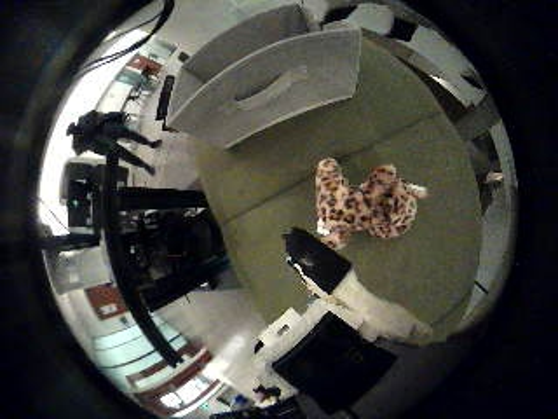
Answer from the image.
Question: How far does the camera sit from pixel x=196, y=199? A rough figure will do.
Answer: Around 40 cm.

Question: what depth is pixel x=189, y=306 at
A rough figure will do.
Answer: Around 124 cm.

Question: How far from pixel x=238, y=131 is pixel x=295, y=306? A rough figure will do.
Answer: Around 44 cm.

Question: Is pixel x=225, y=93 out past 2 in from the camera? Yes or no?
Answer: Yes.

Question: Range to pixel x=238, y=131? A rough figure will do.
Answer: Around 26 cm.

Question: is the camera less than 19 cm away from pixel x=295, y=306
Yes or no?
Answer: No.

